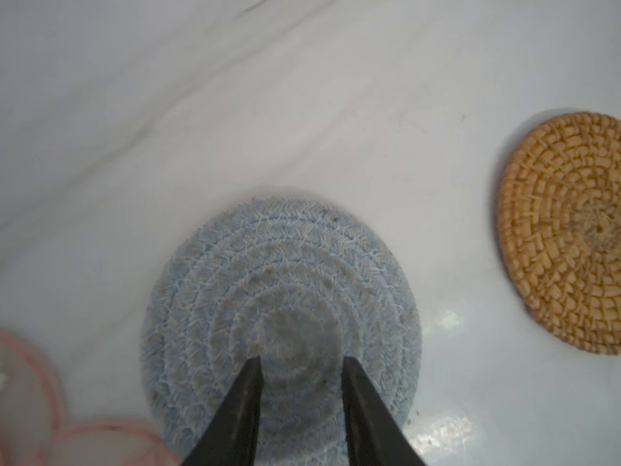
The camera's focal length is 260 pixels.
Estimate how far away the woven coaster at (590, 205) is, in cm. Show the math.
Real size ≈ 10.6 cm
Edge pixels: (590, 113), (590, 351)
Size in the image = 351 − 113 = 238 px
Distance from the camera = focal length × real size ÷ size in the image = 260 × 10.6 ÷ 238 = 11.6 cm
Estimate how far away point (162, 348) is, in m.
0.098
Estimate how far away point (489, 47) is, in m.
0.134
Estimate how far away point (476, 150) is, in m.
0.127
